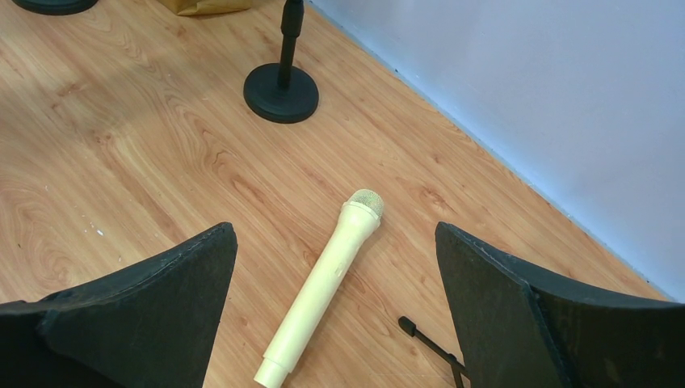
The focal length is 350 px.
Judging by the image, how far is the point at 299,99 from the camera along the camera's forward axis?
50.0 centimetres

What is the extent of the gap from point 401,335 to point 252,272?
175 mm

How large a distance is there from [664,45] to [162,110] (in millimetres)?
597

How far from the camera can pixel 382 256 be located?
16.56 inches

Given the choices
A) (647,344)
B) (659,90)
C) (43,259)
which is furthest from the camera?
(659,90)

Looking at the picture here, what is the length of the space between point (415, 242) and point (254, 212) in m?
0.204

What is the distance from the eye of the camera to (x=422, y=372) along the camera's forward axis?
1.191 ft

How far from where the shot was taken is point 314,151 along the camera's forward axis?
1.565ft

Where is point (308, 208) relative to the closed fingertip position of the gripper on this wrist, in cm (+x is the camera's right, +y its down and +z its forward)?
(-3.1, 0.3, 28.0)

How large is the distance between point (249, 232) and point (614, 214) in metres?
0.524

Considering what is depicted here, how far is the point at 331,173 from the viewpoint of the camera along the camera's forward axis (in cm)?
46.5

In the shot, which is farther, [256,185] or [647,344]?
[256,185]

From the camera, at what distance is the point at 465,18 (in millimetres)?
504

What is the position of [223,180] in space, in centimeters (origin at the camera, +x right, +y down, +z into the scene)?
(-14.1, -1.4, 42.1)

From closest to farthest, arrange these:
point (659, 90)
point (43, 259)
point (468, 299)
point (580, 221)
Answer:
1. point (468, 299)
2. point (43, 259)
3. point (659, 90)
4. point (580, 221)

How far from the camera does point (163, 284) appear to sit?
0.290ft

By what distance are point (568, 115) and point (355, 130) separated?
0.984ft

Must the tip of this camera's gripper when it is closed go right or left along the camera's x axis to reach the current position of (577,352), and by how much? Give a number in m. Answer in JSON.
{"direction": "right", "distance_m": 0.050}

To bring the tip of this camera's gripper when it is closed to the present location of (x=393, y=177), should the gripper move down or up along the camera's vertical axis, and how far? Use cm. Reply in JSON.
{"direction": "up", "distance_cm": 3.8}

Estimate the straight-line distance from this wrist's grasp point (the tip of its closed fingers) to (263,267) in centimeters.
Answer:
25.1

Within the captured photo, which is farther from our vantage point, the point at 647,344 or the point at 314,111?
the point at 314,111

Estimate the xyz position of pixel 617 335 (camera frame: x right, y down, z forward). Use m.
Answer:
(0.045, 0.023, 0.055)

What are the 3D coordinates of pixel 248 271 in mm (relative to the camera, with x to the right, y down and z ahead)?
(-98, 85, 373)

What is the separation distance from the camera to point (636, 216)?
490 mm

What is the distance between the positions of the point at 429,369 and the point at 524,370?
324 millimetres

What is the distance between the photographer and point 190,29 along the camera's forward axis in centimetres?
54.0

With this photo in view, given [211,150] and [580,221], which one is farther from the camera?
[580,221]
